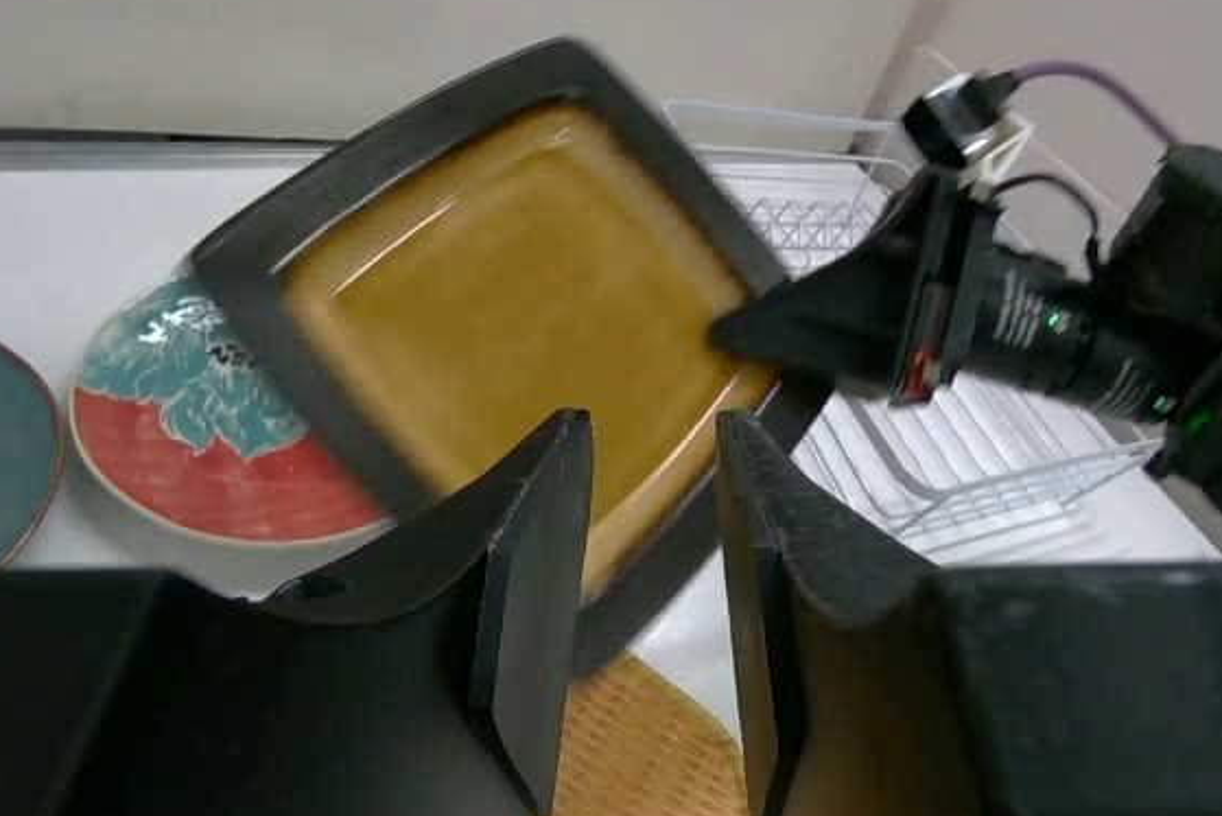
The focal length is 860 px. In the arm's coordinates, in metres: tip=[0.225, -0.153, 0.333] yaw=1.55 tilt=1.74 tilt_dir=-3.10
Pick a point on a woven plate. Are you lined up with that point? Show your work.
Woven plate: at (650, 766)
Spot straight below the gripper: below the image
Gap right in the image ≈ 0.101 m
Gap up in the image ≈ 0.076 m
Image right, in the arm's axes = (cos(yaw), sin(yaw)) = (cos(1.55), sin(1.55)) = (0.021, 1.000)
Image up, in the arm's axes = (-sin(yaw), cos(yaw)) = (-1.000, 0.021)
Move = gap right × image right + gap up × image up = 0.101 × (0.021, 1.000) + 0.076 × (-1.000, 0.021) = (-0.074, 0.103) m
New position = tip + move = (0.225, -0.153) + (-0.074, 0.103) = (0.151, -0.050) m
Distance to move = √((-0.074)² + 0.103²) = 0.127 m
Lined up (within 0.02 m)? 0.127 ≥ 0.02, so no
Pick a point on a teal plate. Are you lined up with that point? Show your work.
Teal plate: at (18, 416)
Spot straight below the gripper: below the image
Gap right in the image ≈ -0.240 m
Gap up in the image ≈ 0.189 m
Image right, in the arm's axes = (cos(yaw), sin(yaw)) = (cos(1.55), sin(1.55)) = (0.021, 1.000)
Image up, in the arm's axes = (-sin(yaw), cos(yaw)) = (-1.000, 0.021)
Move = gap right × image right + gap up × image up = -0.240 × (0.021, 1.000) + 0.189 × (-1.000, 0.021) = (-0.194, -0.236) m
New position = tip + move = (0.225, -0.153) + (-0.194, -0.236) = (0.031, -0.389) m
Distance to move = √((-0.194)² + (-0.236)²) = 0.306 m
Lined up (within 0.02 m)? 0.306 ≥ 0.02, so no
